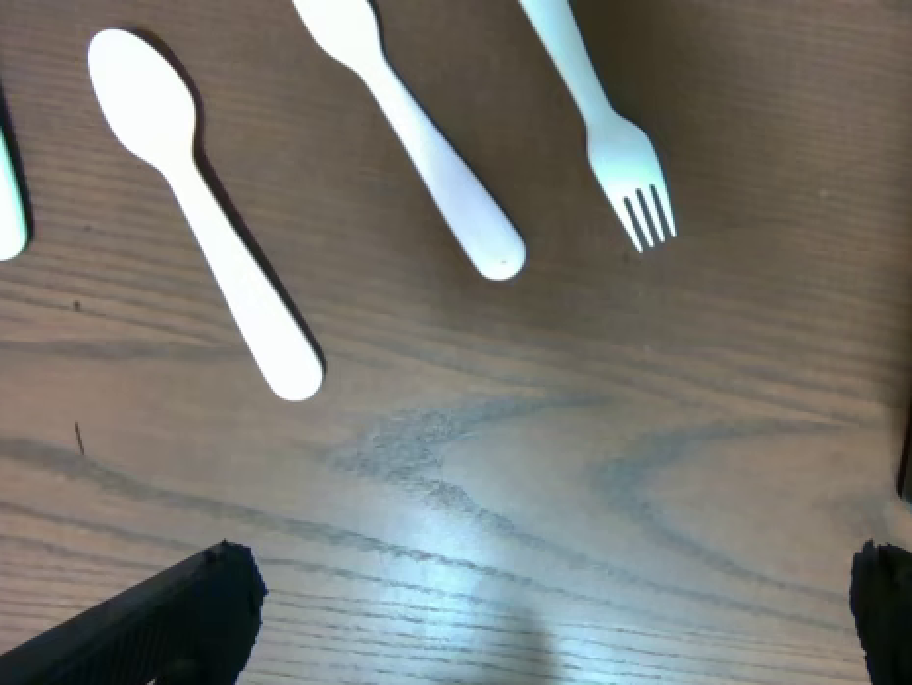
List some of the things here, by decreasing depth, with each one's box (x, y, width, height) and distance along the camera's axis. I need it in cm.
1. white plastic fork: [520, 0, 157, 251], 26.0 cm
2. white plastic utensil: [294, 0, 232, 281], 25.7 cm
3. white plastic utensil: [88, 29, 236, 371], 25.5 cm

